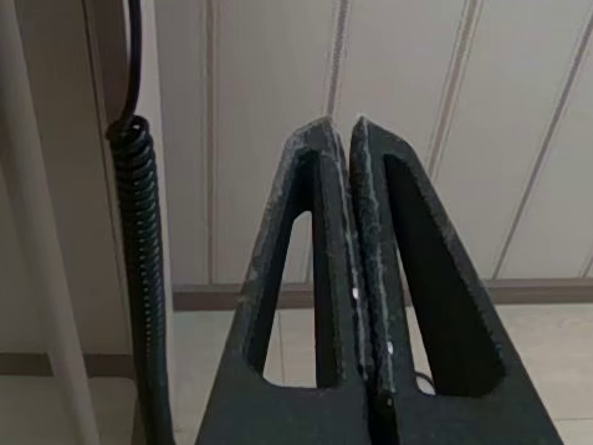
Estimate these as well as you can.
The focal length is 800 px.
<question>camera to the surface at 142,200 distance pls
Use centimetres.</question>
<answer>Seen from the camera, the surface at 142,200 lies at a depth of 53 cm.</answer>
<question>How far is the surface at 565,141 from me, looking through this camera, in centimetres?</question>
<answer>The surface at 565,141 is at a depth of 88 cm.</answer>
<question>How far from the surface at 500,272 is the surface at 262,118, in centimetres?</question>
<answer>Between the surface at 262,118 and the surface at 500,272, the distance is 42 cm.</answer>
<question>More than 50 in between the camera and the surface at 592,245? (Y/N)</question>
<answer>N.</answer>
